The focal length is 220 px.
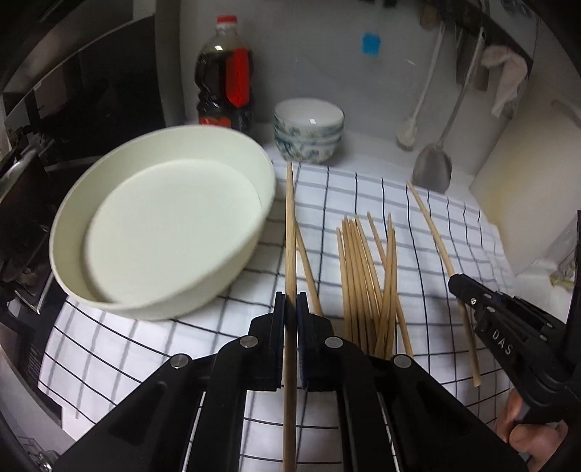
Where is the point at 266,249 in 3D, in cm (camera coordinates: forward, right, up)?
(26.5, -2.9, -0.8)

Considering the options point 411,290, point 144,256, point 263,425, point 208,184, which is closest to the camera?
point 263,425

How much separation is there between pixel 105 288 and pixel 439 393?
284 millimetres

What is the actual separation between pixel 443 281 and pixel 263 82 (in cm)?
45.7

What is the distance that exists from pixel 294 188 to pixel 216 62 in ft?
0.778

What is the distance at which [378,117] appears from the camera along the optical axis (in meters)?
0.373

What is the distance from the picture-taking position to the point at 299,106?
342 mm

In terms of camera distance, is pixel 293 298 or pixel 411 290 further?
pixel 411 290

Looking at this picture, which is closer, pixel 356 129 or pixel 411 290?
pixel 411 290

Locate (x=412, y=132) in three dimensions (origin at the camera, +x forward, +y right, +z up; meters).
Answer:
(0.367, 0.249, 0.227)

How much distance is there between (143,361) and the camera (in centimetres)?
16.4

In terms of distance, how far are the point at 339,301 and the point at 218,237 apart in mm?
151

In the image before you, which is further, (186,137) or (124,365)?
(186,137)

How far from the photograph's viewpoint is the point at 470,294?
13.7 centimetres

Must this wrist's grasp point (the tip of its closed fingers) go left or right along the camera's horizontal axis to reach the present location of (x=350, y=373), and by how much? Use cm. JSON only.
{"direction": "right", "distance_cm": 1.9}

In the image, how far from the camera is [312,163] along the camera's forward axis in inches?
14.01

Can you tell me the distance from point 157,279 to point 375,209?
313 millimetres

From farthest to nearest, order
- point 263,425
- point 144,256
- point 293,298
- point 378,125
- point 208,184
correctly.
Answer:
point 378,125
point 208,184
point 144,256
point 263,425
point 293,298

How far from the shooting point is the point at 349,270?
0.843ft

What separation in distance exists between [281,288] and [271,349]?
16.5 centimetres

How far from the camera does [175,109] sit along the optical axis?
0.346 m

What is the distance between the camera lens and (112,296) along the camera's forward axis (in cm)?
17.6

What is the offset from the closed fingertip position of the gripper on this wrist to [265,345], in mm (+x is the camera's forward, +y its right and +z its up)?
(-55, -9, -3)

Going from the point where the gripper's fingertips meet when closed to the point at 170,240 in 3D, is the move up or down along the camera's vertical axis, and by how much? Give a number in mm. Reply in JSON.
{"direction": "up", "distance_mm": 38}

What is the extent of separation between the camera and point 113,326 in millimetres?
175

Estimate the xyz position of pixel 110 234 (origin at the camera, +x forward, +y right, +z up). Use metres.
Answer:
(0.222, -0.236, 0.012)

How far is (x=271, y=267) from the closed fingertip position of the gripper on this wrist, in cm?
12.3
